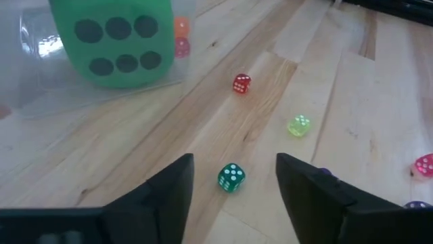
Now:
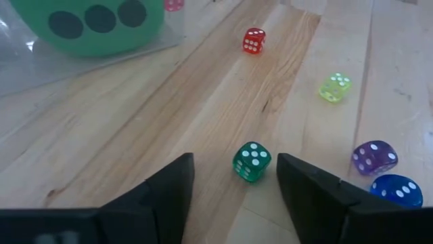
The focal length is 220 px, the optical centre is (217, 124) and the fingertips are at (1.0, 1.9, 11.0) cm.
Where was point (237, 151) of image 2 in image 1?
[221, 169]
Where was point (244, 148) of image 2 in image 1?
[226, 168]
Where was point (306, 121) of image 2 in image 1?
[275, 149]
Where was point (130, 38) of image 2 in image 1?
[145, 77]
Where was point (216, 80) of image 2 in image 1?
[210, 113]
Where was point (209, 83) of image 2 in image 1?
[204, 115]
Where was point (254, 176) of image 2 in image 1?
[232, 188]
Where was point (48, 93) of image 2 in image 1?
[79, 116]
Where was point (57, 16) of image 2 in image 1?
[97, 61]
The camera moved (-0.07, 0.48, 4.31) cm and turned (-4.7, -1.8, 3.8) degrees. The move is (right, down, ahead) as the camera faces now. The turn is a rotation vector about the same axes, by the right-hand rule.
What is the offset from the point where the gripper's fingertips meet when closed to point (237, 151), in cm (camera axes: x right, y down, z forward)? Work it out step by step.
Match in image 1: (221, 169)
Lens distortion: small
Corrected for the turn = (221, 169) rotated by (4.7, 1.8, -3.8) degrees = (230, 150)
Parallax in x = 230 - 237 = -7 px, too small to triangulate
Estimated depth ~ 10.5 cm
Right of the camera = (x - centre x) * depth / focal length = (237 - 217) * 10.5 / 220 = 1.0 cm
Down from the camera = (y - centre y) * depth / focal length = (151 - 124) * 10.5 / 220 = 1.3 cm
From the fingertips = (right, down, depth) - fingertips = (1.0, 1.3, 10.5) - (1.0, 1.9, 11.0) = (0.0, -0.6, -0.5) cm
If I closed now, would that point be between the fingertips? yes
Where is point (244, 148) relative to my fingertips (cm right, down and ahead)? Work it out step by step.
Match in image 1: (226, 168)
Lens distortion: small
Corrected for the turn = (226, 168) rotated by (4.7, 1.8, -3.8) degrees = (235, 149)
Parallax in x = 235 - 244 = -9 px, too small to triangulate
Estimated depth ~ 10.4 cm
Right of the camera = (x - centre x) * depth / focal length = (244 - 217) * 10.4 / 220 = 1.3 cm
Down from the camera = (y - centre y) * depth / focal length = (148 - 124) * 10.4 / 220 = 1.1 cm
From the fingertips = (right, down, depth) - fingertips = (1.3, 1.1, 10.4) - (1.0, 1.9, 11.0) = (0.3, -0.8, -0.6) cm
If I closed now, would that point be between the fingertips? yes
